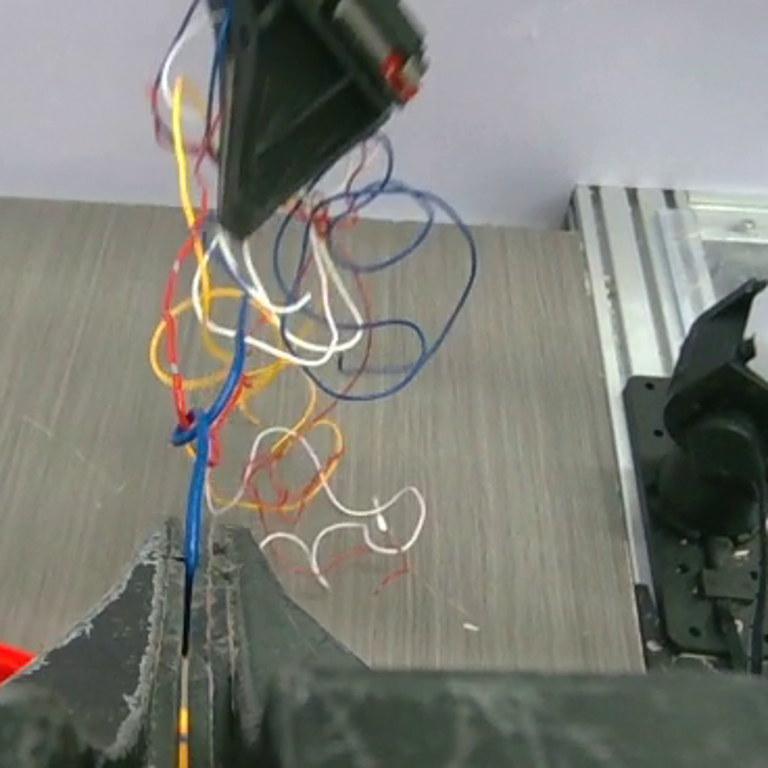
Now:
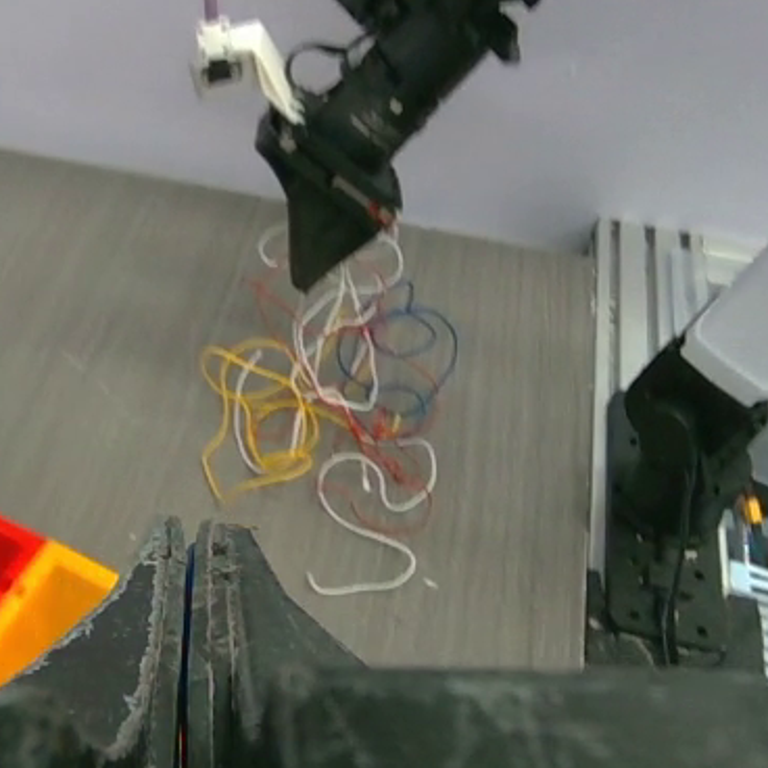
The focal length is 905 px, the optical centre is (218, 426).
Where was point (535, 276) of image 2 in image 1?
[521, 259]
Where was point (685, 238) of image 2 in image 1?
[669, 195]
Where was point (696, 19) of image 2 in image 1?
out of view
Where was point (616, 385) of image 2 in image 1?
[628, 369]
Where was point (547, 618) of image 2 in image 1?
[601, 647]
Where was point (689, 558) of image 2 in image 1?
[741, 557]
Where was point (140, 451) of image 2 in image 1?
[130, 521]
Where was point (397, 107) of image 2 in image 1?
moved
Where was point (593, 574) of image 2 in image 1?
[641, 590]
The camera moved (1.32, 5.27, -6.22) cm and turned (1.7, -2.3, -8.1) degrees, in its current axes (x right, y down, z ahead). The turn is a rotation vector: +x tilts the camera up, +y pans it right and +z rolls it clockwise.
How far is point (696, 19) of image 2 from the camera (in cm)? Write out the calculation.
Same point in image 1: out of view, so can't triangulate
Depth ~ 66.5 cm
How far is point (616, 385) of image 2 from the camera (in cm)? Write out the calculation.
Same point in image 1: (628, 369)
Lens distortion: small
Without the rotation = (628, 369) rotated by (-1.7, 2.3, 8.1) degrees = (674, 457)
Shift in y = 457 - 385 = 72 px
Pixels from centre = 457 - 426 = 31 px
Depth = (focal length * move down - pixels from centre * move ahead) / shift = (905 * 5.27 - 31 * (-6.22)) / 72 = (4769.35 - (-192.82)) / 72 = 4962.17 / 72 = 68.9 cm
